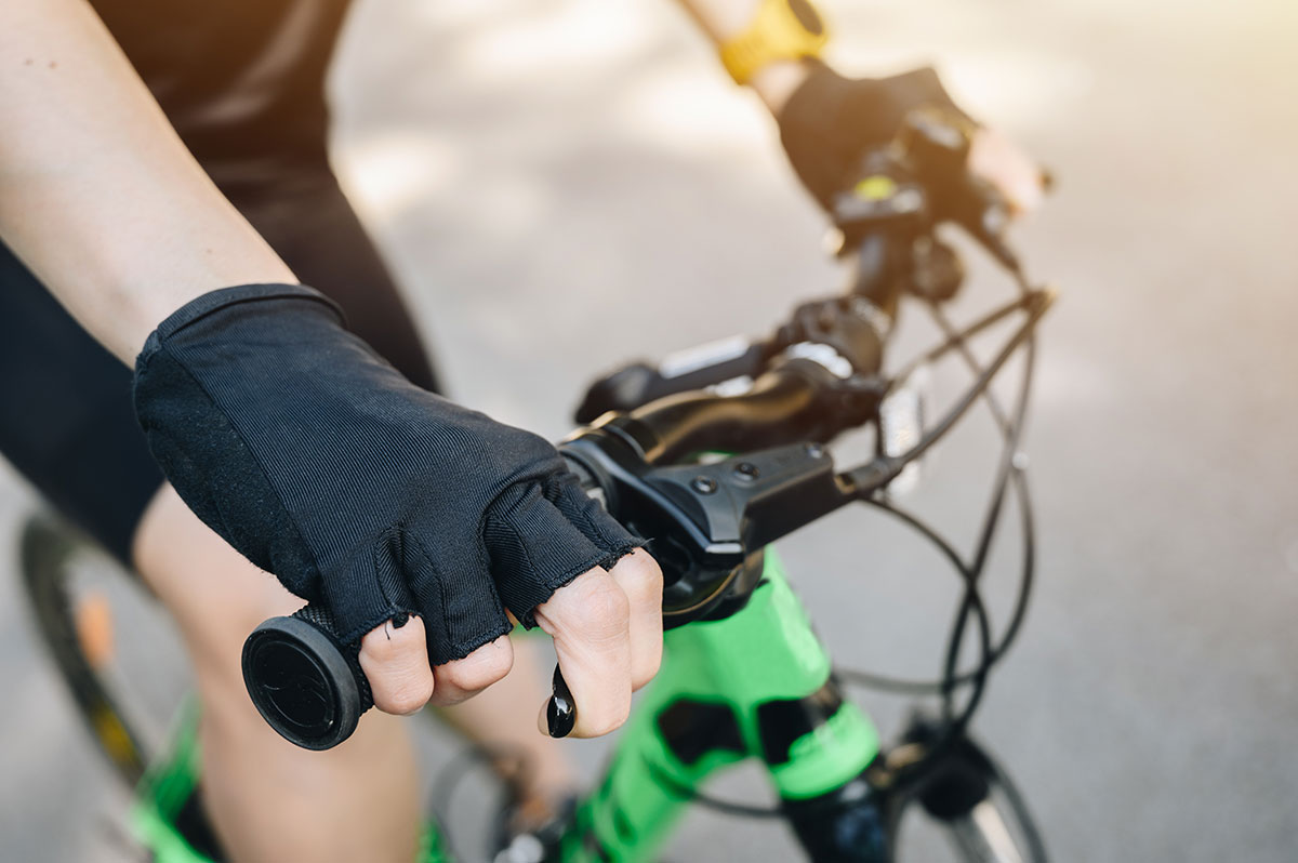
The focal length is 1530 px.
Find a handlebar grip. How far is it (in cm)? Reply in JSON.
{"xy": [305, 679], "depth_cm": 40.8}
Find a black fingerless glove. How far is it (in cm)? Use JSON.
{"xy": [357, 472], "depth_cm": 42.8}
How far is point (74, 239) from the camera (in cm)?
46.5
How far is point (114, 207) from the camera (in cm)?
46.5
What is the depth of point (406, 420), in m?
0.437
